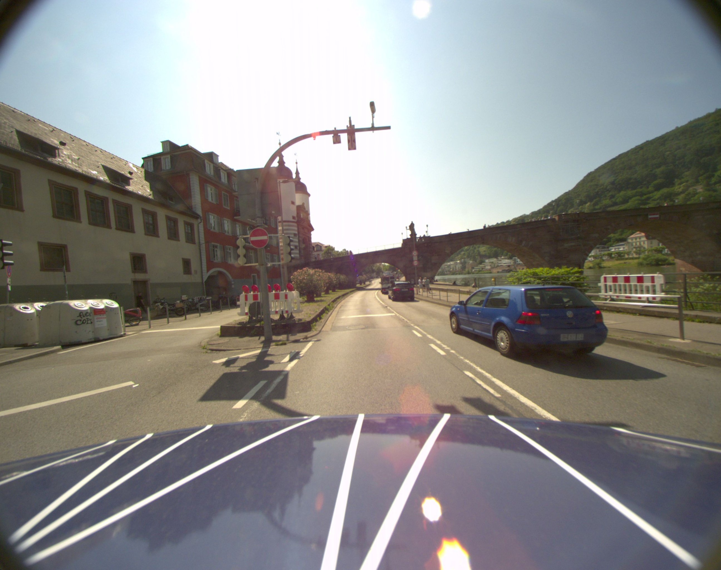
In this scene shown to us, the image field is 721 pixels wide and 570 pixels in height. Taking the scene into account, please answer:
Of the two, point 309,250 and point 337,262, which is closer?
point 337,262

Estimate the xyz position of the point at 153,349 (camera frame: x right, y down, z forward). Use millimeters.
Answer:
(-6554, 1940, 7953)

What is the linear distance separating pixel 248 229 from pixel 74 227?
75.7ft

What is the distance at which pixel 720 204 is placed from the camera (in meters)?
44.0

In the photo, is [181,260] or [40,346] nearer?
[40,346]

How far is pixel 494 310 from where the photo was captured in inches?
217

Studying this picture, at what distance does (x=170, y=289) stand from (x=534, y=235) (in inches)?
2245

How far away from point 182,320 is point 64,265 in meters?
8.15

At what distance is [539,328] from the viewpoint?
4.22m

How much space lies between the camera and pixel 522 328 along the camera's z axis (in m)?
4.51

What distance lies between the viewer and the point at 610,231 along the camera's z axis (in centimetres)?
4635

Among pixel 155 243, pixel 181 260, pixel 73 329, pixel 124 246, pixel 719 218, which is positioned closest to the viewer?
pixel 73 329

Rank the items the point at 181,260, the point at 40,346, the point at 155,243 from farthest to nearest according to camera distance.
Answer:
1. the point at 181,260
2. the point at 155,243
3. the point at 40,346

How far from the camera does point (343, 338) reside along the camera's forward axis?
820 cm

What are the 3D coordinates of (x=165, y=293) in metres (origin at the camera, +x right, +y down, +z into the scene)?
(-18.19, 0.50, 23.41)

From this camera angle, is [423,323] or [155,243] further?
[155,243]

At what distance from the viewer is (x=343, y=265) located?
52.8 metres

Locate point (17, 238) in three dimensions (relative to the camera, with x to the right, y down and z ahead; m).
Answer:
(-18.80, -2.66, 13.81)

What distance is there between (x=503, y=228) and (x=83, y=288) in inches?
2234

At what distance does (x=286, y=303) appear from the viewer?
31.2 ft

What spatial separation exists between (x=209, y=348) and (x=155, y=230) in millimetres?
21943

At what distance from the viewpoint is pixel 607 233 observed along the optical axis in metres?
46.4

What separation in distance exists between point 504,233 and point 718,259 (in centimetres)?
3682
